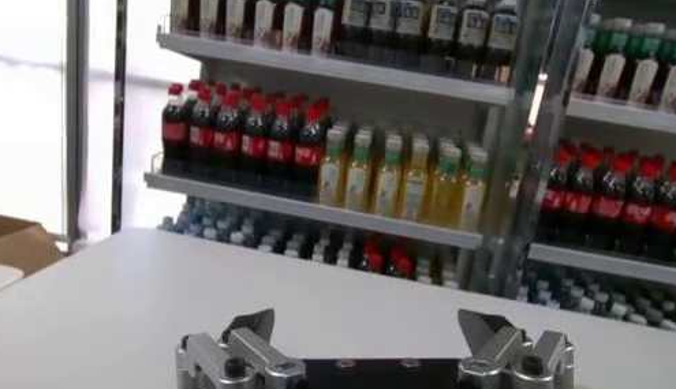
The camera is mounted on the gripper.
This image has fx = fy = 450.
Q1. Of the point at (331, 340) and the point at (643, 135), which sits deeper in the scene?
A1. the point at (643, 135)

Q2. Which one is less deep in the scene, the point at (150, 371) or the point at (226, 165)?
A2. the point at (150, 371)

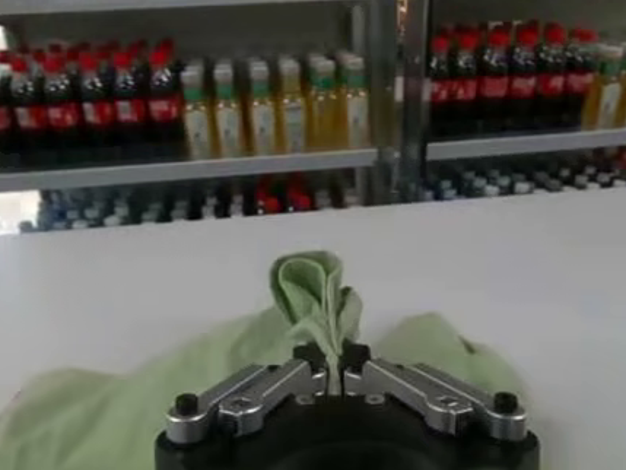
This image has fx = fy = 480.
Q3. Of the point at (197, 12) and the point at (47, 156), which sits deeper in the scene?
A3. the point at (197, 12)

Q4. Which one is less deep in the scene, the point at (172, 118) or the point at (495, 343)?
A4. the point at (495, 343)

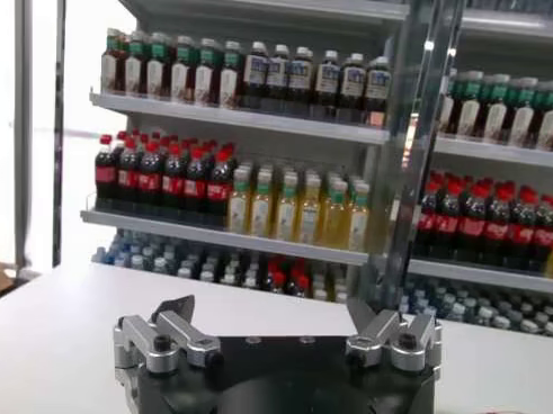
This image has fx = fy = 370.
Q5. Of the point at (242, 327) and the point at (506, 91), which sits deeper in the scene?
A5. the point at (506, 91)

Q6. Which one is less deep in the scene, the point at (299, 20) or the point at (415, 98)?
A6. the point at (415, 98)

